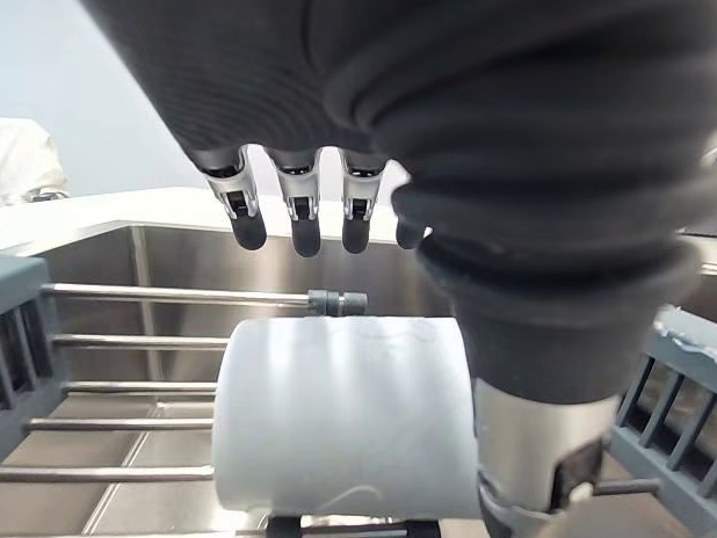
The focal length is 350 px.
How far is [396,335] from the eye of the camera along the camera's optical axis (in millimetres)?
109

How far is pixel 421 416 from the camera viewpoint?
9.2 centimetres

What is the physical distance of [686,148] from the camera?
0.157ft

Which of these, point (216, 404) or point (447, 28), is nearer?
point (447, 28)

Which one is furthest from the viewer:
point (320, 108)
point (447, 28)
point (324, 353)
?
point (324, 353)

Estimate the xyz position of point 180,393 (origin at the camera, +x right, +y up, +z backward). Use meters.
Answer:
(-0.086, -0.060, -0.170)

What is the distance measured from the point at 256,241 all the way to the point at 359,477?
115 millimetres

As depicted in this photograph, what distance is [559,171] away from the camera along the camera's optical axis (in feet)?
0.158

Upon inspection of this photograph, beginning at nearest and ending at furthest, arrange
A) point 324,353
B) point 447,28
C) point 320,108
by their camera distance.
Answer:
point 447,28 → point 320,108 → point 324,353

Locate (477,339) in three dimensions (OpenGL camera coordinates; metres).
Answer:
(0.023, -0.014, -0.067)

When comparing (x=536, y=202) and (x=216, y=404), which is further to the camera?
(x=216, y=404)

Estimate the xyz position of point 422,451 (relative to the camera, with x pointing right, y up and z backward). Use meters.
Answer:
(0.017, -0.048, -0.089)

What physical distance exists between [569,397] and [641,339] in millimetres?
16

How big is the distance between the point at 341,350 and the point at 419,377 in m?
0.024

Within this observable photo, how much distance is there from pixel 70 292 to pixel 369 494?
14.6 cm

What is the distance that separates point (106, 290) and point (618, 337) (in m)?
0.195

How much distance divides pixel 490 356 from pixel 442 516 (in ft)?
0.181

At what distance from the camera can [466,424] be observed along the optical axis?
3.52 inches

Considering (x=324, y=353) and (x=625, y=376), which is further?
(x=324, y=353)

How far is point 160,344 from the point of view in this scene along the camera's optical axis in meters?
0.164

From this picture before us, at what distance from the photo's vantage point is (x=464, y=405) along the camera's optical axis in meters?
0.092

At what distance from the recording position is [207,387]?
0.164 m

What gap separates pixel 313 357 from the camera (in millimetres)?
103
